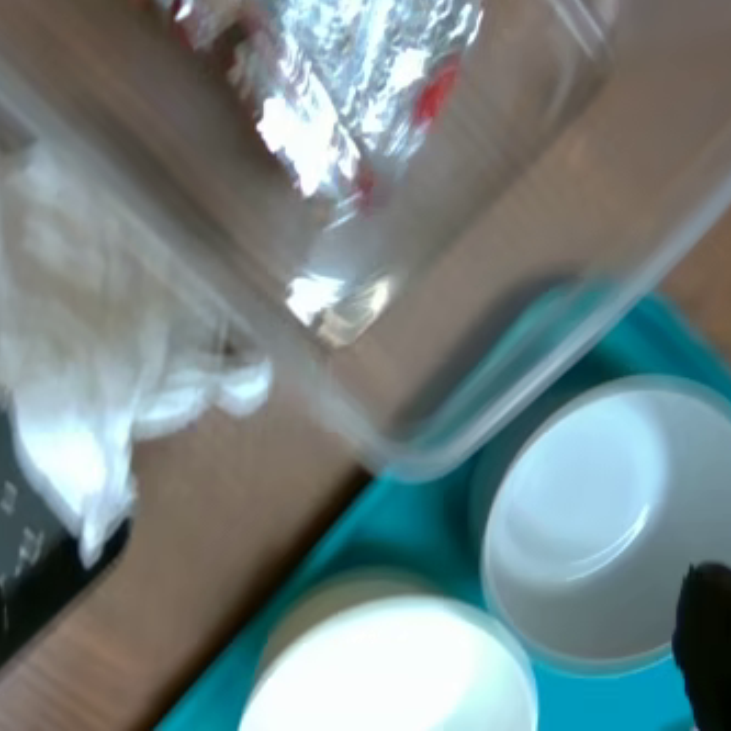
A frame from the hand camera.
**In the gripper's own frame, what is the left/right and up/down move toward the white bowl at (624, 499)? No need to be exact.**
13cm to the right, 14cm down

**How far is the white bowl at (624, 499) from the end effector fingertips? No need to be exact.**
26cm

